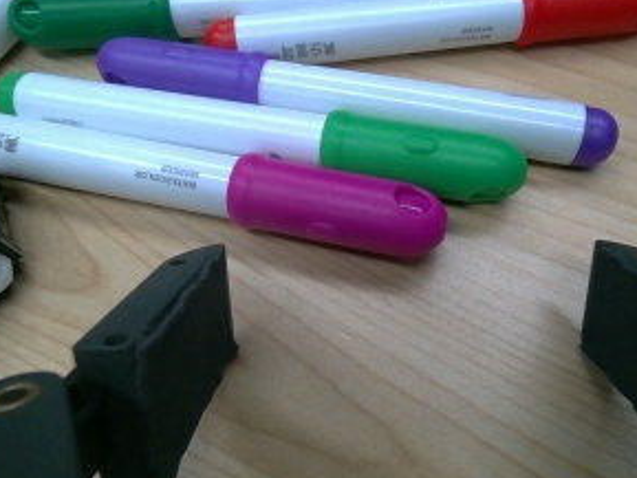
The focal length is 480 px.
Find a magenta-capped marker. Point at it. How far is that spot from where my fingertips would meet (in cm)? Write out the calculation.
Where the fingertips would meet: pixel (405, 263), depth: about 11.2 cm
Magenta-capped marker: pixel (232, 188), depth: about 10.5 cm
Forward = object depth - fingertip depth = 10.5 - 11.2 = -0.7 cm
Right of the fingertips: about -3.8 cm
Down from the fingertips: about -1.7 cm
Distance = sqrt(forward^2 + right^2 + down^2) = sqrt((-0.7)^2 + (-3.8)^2 + (-1.7)^2) = 4.2 cm
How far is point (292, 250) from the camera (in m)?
0.116
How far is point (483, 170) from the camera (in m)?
0.108
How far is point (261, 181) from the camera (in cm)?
10.4
